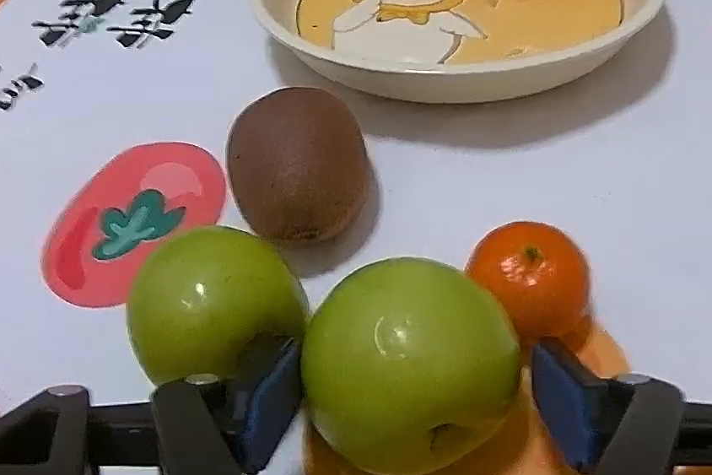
Question: Pick the kiwi at [297, 155] as your reference: is the cream plate at [470, 30] to the left or to the right in the frame? Format: JSON
Answer: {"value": "right"}

Question: can you tell me if the kiwi at [297, 155] is down or up from the cream plate at [470, 30] in the picture? Format: JSON
Answer: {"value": "down"}

Question: Is the width of the kiwi at [297, 155] shorter than 20 millimetres? Format: JSON
Answer: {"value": false}

